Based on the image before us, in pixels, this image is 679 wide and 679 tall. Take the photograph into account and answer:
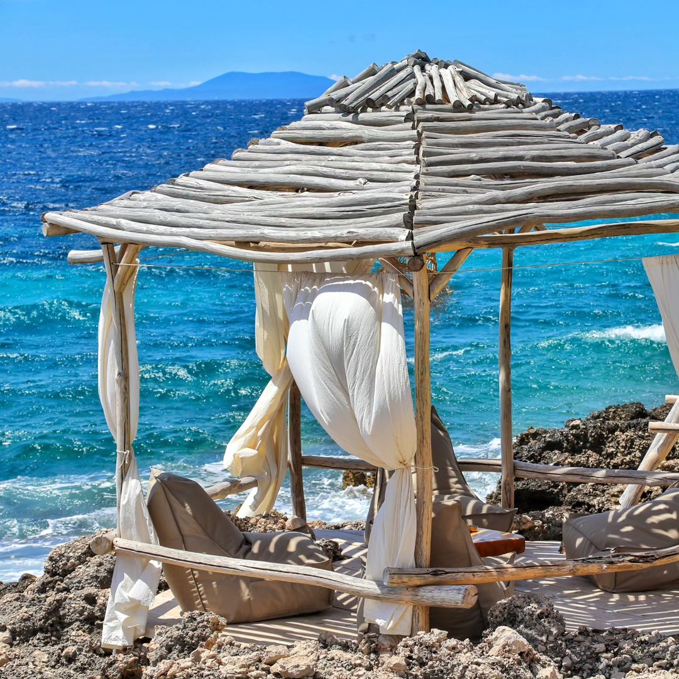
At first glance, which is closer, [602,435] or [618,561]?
[618,561]

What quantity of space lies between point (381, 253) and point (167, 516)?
2431 millimetres

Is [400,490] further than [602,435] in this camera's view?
No

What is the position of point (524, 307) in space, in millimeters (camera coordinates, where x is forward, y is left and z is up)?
(43906, -4374, 767)

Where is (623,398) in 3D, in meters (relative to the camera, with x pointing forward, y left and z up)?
(29.70, -4.56, -0.94)

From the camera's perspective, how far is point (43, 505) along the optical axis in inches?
882

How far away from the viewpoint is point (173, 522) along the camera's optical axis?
1014 centimetres

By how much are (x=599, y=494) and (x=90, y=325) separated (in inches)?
999

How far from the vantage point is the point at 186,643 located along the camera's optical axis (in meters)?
9.09

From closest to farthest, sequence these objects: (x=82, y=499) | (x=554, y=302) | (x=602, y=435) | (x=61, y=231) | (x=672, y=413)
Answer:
(x=61, y=231), (x=672, y=413), (x=602, y=435), (x=82, y=499), (x=554, y=302)

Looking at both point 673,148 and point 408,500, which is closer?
point 408,500

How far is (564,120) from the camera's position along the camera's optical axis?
1198 centimetres

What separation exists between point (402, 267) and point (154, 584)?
2.21 m

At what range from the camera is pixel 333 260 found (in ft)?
29.0

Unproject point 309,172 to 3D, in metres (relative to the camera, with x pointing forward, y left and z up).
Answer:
(10.98, 0.18, 0.99)

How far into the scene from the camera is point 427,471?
29.4 ft

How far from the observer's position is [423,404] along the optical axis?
887cm

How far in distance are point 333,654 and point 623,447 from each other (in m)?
8.74

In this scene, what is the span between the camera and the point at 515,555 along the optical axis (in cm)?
1179

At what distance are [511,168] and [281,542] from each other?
101 inches

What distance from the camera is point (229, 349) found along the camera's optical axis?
120ft

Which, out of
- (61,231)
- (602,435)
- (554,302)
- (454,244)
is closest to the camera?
(454,244)

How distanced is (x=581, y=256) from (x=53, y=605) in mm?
41112
